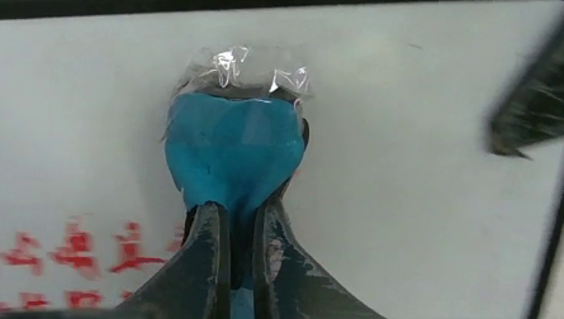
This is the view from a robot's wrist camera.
More than 0.1 metres between the camera and the spot at pixel (x=502, y=89)? yes
How much is the distance from the spot at pixel (x=295, y=308) to the spot at pixel (x=480, y=277), in m? Estimated: 0.13 metres.
Estimate the real-world distance between the spot at pixel (x=351, y=38) and the spot at pixel (x=412, y=261). (Unit: m) About 0.08 metres apart.
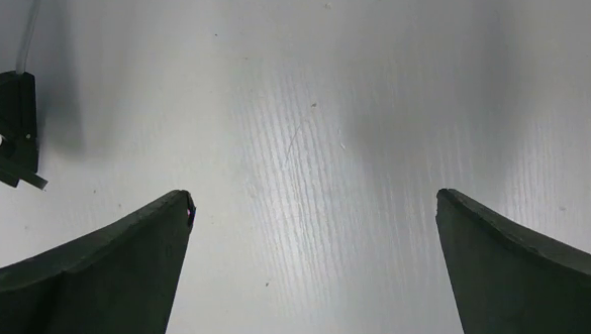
More than 0.4 metres between the camera and the spot at pixel (x=126, y=62)? no
How much is the distance from the spot at pixel (x=557, y=284) to the spot at pixel (x=110, y=57), in m? Estimated: 0.26 metres.
Estimate the real-world distance between the spot at pixel (x=310, y=93) and the spot at pixel (x=502, y=221). (Unit: m) About 0.14 metres apart.
